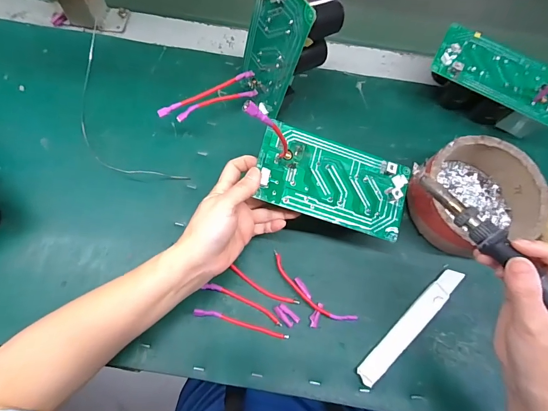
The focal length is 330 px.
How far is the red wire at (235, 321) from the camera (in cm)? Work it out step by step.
Opposite edges: (194, 310), (288, 336)
True size ≈ 9.9 cm
Apparent size = sqrt((288 - 194)^2 + (336 - 310)^2) = 98 px
Distance from the camera = focal length * true size / apparent size = 330 * 9.9 / 98 = 33.3 cm
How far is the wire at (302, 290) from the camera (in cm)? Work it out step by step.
Opposite edges: (275, 256), (355, 321)
True size ≈ 10.9 cm
Apparent size = sqrt((355 - 275)^2 + (321 - 256)^2) = 103 px
Distance from the camera = focal length * true size / apparent size = 330 * 10.9 / 103 = 34.9 cm
